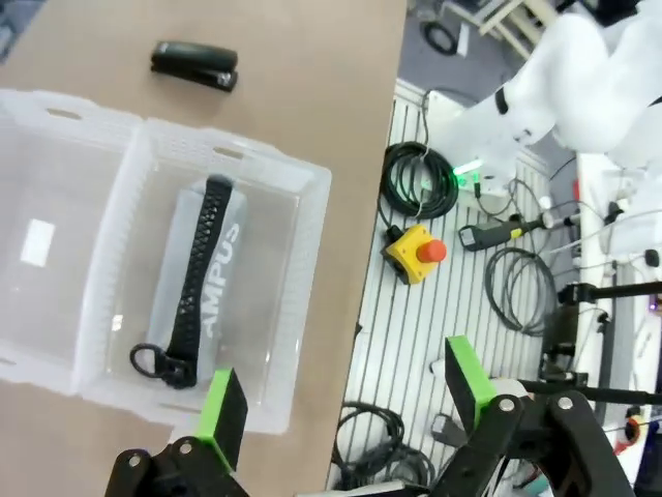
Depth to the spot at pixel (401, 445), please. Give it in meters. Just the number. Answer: 0.594
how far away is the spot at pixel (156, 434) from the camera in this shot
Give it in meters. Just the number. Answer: 0.363
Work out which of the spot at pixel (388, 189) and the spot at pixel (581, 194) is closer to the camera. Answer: spot at pixel (388, 189)
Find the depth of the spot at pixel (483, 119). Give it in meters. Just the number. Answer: 0.589
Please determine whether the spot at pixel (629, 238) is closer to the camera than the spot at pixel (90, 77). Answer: no
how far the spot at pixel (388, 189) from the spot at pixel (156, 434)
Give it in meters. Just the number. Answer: 0.529
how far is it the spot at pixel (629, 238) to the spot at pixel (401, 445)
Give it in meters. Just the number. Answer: 0.610
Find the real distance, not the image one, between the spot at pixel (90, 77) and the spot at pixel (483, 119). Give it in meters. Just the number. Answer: 0.616
